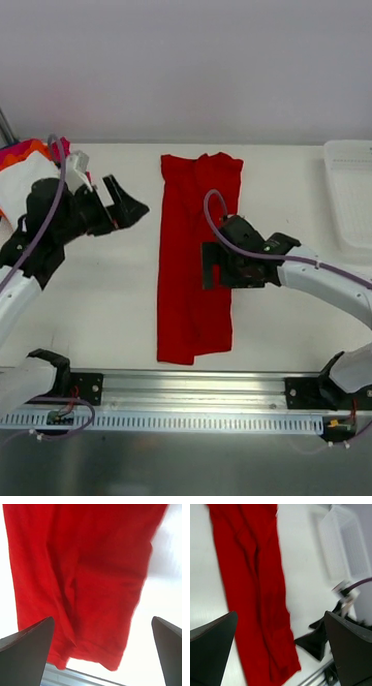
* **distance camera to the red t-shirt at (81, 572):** 22.8 centimeters
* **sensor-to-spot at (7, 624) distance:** 31.4 centimeters
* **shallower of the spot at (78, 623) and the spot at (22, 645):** the spot at (22, 645)
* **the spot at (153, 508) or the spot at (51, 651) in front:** the spot at (153, 508)
